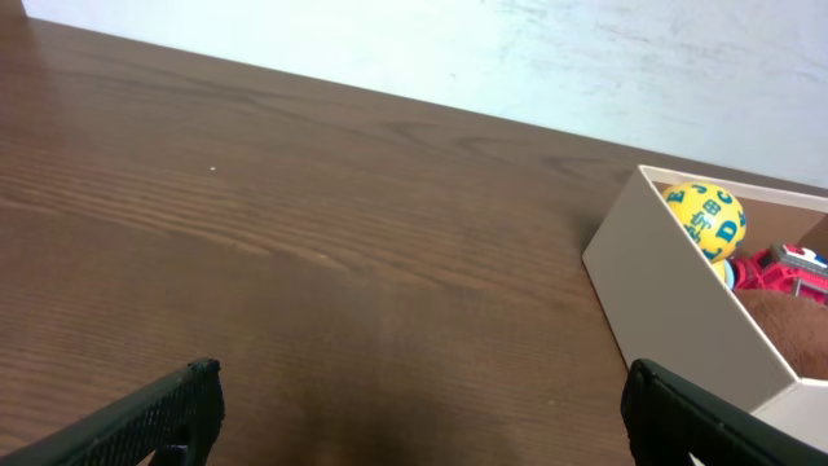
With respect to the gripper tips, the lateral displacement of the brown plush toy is 22.4 centimeters to the right.
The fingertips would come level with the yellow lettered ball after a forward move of 19.6 centimeters.
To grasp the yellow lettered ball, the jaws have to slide right.
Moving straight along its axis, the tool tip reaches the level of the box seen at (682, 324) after 13.1 centimeters.
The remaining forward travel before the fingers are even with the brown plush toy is 13.2 centimeters.
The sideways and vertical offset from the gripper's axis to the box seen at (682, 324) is 16.0 centimeters to the right and 8.7 centimeters down.
